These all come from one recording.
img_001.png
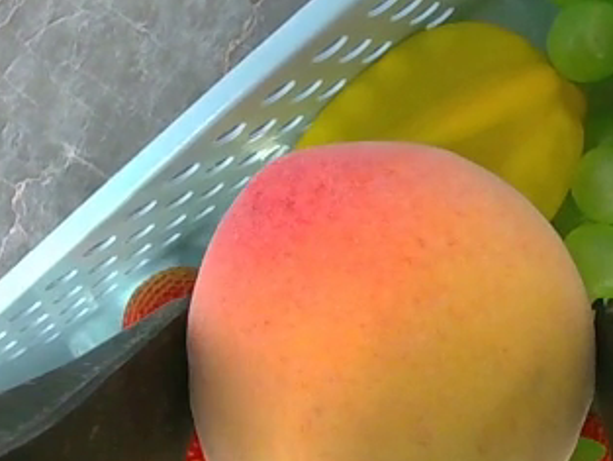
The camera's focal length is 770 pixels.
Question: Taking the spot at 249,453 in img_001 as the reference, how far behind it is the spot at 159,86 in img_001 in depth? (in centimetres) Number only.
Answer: 13.6

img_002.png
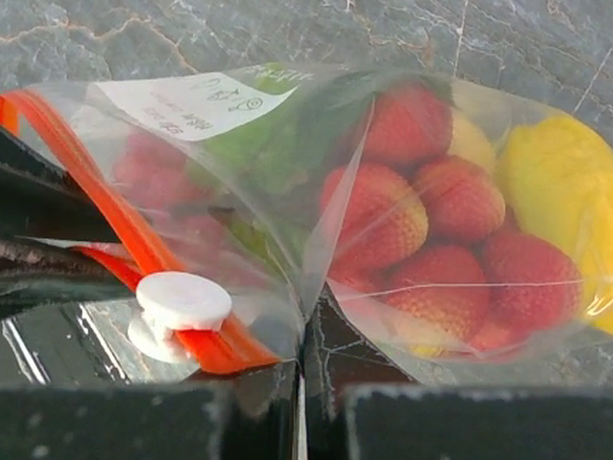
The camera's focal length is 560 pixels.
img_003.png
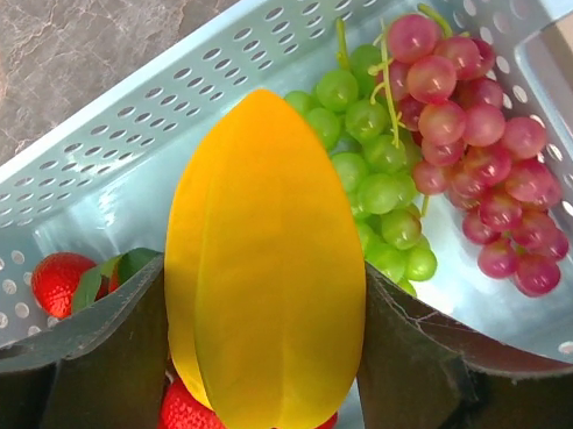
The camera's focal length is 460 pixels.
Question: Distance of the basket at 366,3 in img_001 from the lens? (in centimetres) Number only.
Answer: 14.5

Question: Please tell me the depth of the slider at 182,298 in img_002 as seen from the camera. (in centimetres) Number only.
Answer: 8.8

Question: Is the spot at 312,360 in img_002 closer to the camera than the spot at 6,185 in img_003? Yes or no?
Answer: Yes.

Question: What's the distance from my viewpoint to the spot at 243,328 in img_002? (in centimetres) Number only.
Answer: 9.4

